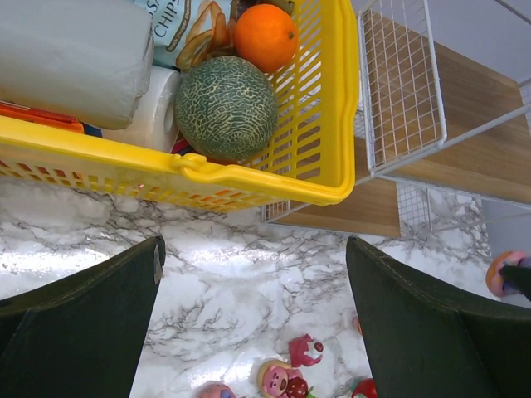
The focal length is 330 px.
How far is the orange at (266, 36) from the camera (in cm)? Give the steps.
Physical span ≈ 7.4 cm
Edge pixels: (239, 18), (293, 55)
Span in pixels = √((293 - 239)² + (55 - 18)²) = 65 px
Distance from the camera = focal length × physical span / span in pixels = 330 × 7.4 / 65 = 37.6 cm
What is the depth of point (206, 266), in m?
0.459
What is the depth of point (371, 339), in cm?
11.5
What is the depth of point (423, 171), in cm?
32.8
